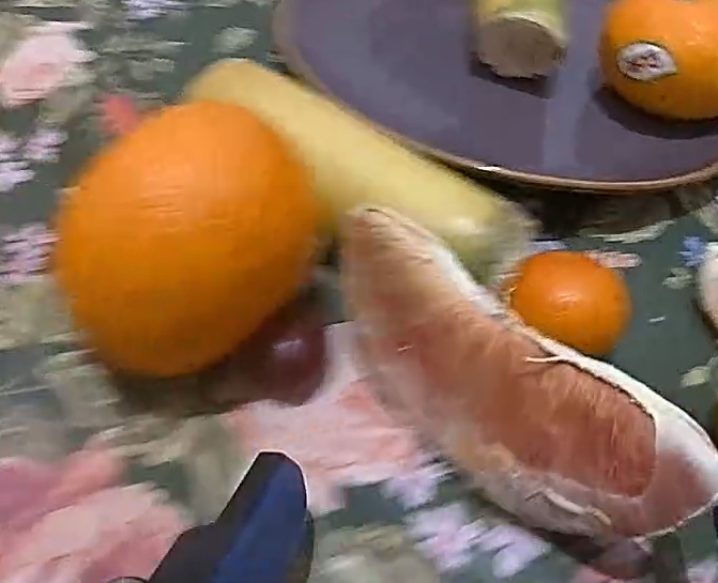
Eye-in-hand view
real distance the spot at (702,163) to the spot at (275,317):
14.8 centimetres
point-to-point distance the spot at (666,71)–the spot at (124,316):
18.4 centimetres
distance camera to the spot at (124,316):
13.0 centimetres
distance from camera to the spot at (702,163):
19.6 centimetres
